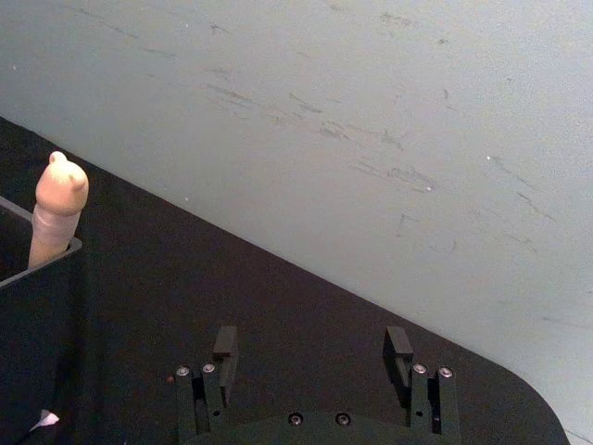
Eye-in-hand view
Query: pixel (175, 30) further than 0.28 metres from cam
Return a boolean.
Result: true
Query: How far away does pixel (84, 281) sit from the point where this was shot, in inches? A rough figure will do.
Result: Pixel (84, 281) sits about 12 inches away.
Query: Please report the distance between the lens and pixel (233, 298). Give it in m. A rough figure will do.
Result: Maybe 0.36 metres.
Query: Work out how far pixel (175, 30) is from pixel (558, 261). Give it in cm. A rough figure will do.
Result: It's about 47 centimetres.
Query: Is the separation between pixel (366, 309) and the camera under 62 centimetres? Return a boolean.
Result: true
